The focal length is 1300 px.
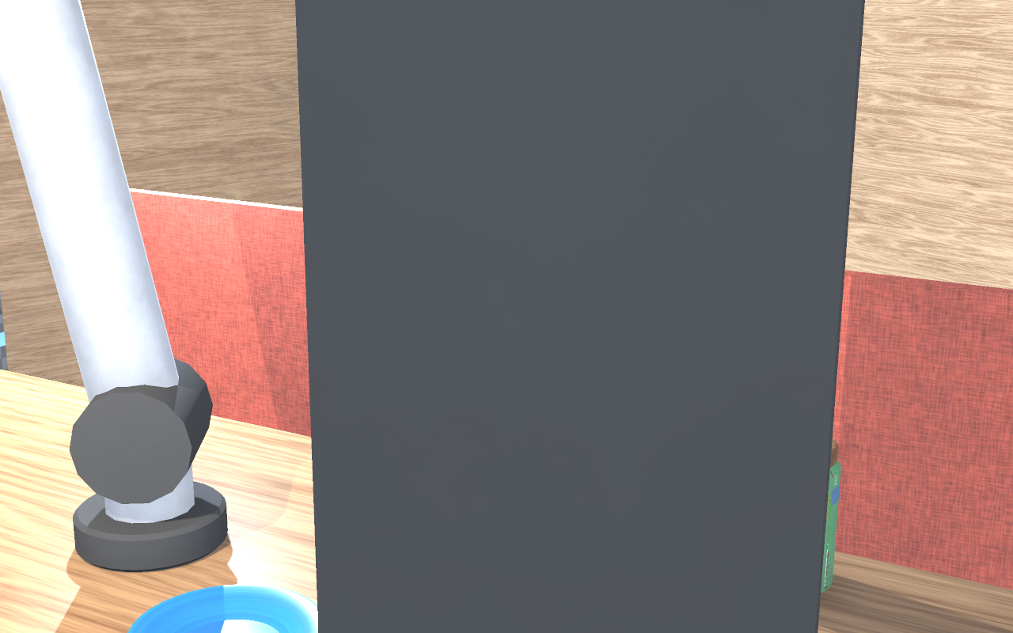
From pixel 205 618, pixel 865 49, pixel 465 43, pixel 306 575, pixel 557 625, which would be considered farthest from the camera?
pixel 865 49

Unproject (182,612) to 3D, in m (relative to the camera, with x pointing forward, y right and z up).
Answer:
(1.027, -0.257, -0.234)

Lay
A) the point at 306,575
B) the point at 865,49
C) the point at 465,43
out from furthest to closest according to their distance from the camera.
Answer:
the point at 865,49 → the point at 306,575 → the point at 465,43

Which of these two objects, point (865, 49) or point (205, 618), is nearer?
point (205, 618)

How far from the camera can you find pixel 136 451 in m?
1.10

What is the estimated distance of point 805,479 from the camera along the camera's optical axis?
0.70m

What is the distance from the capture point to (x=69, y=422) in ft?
4.88

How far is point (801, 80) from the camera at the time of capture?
2.122 feet

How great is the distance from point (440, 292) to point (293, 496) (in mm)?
658

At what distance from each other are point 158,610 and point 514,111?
1.866 ft

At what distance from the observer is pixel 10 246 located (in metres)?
3.48

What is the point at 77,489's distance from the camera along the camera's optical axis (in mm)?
1298

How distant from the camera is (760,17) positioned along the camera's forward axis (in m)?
0.64

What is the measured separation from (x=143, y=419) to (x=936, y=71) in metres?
3.18

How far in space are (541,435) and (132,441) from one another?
524 mm

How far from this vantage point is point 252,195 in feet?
12.77

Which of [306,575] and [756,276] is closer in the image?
[756,276]

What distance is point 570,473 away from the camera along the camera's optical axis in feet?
2.31

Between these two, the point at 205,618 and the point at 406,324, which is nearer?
the point at 406,324

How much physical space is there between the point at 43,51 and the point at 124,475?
1.173 feet

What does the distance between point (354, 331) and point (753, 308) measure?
0.691 feet

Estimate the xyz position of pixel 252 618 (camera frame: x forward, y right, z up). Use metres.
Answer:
(1.033, -0.202, -0.241)

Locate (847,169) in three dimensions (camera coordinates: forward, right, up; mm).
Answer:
(658, 173, 75)
